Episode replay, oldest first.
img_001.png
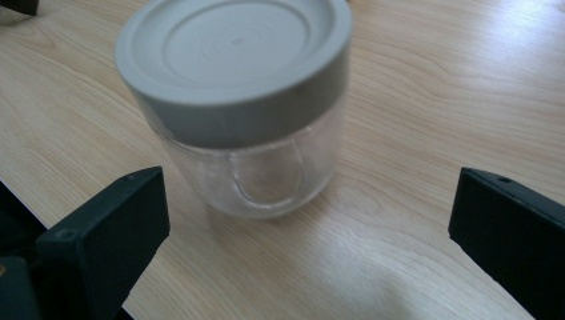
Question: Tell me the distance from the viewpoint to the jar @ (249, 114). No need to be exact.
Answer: about 8 centimeters

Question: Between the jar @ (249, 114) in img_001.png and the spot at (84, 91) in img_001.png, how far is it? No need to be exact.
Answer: about 21 centimeters

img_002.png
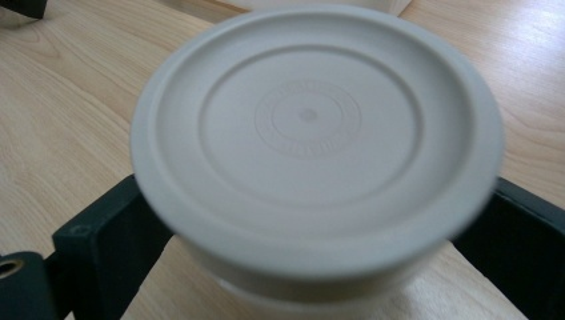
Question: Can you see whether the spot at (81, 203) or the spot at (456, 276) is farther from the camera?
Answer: the spot at (81, 203)

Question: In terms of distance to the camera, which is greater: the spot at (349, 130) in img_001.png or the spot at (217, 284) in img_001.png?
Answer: the spot at (349, 130) in img_001.png

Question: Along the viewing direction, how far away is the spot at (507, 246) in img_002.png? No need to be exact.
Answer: about 7 centimeters

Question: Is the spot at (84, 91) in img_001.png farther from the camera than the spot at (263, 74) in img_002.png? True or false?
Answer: true

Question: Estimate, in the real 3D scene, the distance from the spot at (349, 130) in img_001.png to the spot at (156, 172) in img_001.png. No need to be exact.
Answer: about 12 centimeters

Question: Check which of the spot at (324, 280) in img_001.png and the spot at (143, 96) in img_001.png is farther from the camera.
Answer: the spot at (324, 280) in img_001.png

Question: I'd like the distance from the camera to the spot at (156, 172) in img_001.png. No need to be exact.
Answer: about 8 centimeters

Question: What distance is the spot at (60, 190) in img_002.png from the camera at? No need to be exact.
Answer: about 16 centimeters

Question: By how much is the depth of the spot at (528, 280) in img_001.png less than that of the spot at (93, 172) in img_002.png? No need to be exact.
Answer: 10 centimeters

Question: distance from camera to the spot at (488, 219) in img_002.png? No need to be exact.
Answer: about 7 centimeters

